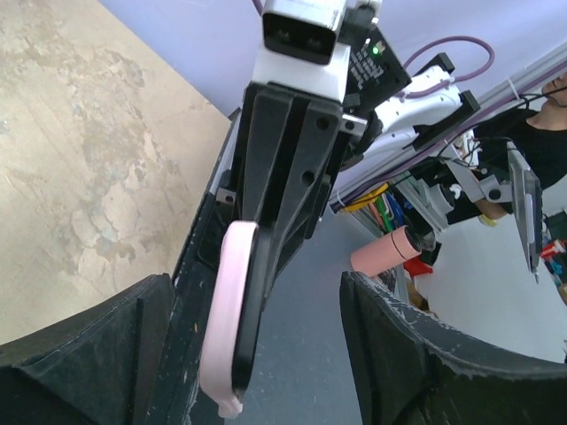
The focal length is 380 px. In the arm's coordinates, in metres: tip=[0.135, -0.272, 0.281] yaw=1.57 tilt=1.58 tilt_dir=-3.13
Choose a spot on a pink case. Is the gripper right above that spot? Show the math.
Pink case: pixel (214, 367)
Spot straight below the gripper: (244, 288)
Error right in the image ≈ 0.000 m
Error up in the image ≈ -0.028 m
Image right, in the arm's axes = (cos(yaw), sin(yaw)) = (cos(1.57), sin(1.57)) = (0.001, 1.000)
Image up, in the arm's axes = (-sin(yaw), cos(yaw)) = (-1.000, 0.001)
Move = error right × image right + error up × image up = 0.000 × (0.001, 1.000) + (-0.028) × (-1.000, 0.001) = (0.028, 0.000) m
Goal = tip + move = (0.135, -0.272) + (0.028, 0.000) = (0.163, -0.272) m
Length of the move = √(0.028² + 0.000²) = 0.028 m
Lined up (within 0.02 m)? 0.028 ≥ 0.02, so no
